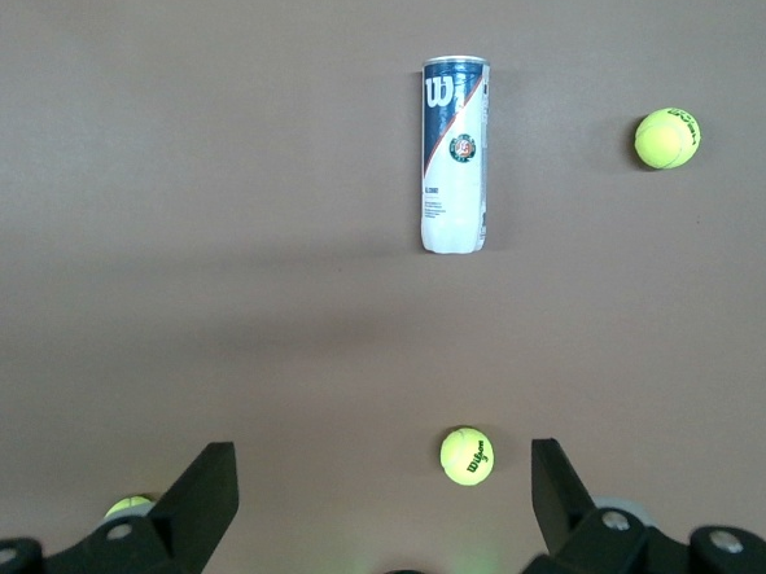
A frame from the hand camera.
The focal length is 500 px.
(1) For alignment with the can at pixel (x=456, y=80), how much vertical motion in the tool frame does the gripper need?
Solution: Up 210 millimeters
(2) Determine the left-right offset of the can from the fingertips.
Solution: Right 56 millimeters
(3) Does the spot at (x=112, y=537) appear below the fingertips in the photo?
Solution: Yes
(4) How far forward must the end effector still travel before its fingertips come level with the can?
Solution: 389 millimeters
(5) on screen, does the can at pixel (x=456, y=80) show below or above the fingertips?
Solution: Above
